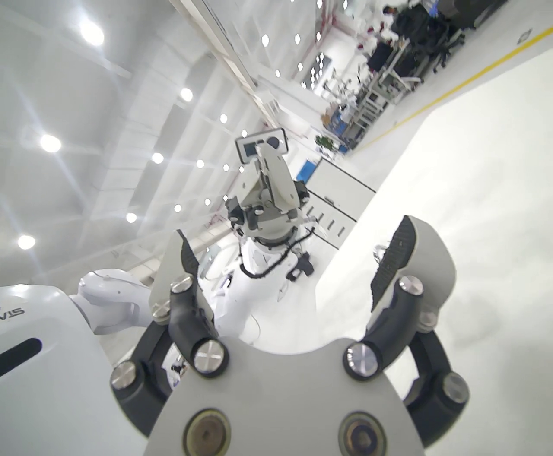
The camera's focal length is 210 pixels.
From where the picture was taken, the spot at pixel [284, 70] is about 598.2 cm away.
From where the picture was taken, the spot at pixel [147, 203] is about 461.4 cm away.
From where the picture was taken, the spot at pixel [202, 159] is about 541.3 cm away.
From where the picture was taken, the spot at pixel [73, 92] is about 238.4 cm away.
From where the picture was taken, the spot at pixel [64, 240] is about 331.8 cm away.
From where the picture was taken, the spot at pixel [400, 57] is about 419.6 cm away.
